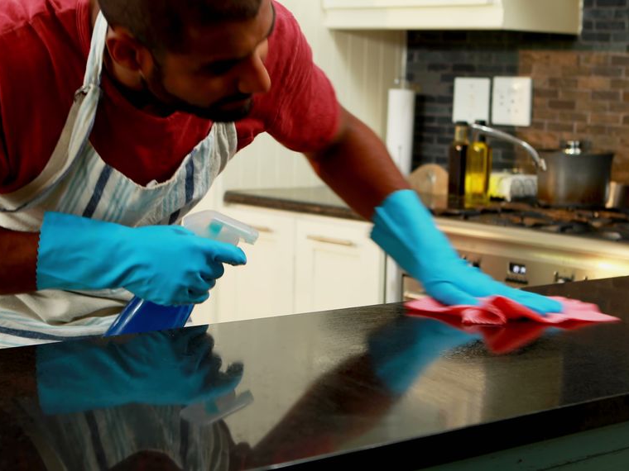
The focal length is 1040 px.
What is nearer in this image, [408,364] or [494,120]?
[408,364]

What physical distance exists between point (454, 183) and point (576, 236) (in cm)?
83

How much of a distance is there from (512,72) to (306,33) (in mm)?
711

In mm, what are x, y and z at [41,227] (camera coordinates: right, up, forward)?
(-364, 10, 1376)

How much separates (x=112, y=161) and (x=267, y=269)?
1866 mm

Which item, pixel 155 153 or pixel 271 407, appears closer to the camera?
pixel 271 407

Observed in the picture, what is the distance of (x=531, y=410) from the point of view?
0.94 m

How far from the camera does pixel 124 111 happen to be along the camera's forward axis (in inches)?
57.9

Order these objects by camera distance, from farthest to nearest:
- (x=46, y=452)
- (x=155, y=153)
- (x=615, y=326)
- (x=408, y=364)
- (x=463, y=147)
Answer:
(x=463, y=147), (x=155, y=153), (x=615, y=326), (x=408, y=364), (x=46, y=452)

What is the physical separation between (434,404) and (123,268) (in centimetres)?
55

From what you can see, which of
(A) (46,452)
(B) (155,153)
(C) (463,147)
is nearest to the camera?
(A) (46,452)

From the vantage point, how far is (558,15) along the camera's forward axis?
3233mm

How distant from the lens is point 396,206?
1670 millimetres

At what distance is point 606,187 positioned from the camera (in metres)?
3.13

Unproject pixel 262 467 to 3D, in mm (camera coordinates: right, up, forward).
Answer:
(-39, -176, 786)

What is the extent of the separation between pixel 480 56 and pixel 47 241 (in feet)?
8.30

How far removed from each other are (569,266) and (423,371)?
163 cm

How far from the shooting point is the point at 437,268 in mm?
1533

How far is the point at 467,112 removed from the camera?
12.0 ft

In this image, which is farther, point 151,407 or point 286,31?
point 286,31

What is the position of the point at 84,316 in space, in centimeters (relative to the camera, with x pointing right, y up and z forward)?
(-36, -13, 162)

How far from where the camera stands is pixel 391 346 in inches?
46.3

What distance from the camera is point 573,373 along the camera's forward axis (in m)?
1.08
